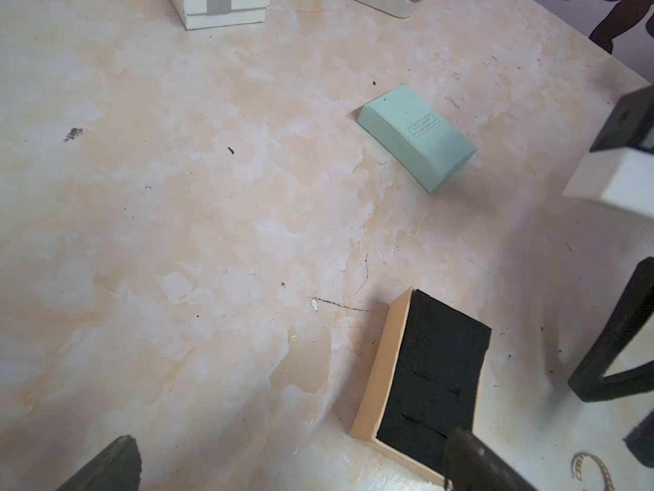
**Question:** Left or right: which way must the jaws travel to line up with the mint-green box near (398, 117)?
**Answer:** I'm going with right.

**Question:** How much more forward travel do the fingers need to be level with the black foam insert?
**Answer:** 46 millimetres forward.

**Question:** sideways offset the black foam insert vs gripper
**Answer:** 66 millimetres to the right.

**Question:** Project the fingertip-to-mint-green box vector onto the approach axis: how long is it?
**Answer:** It's 205 millimetres.

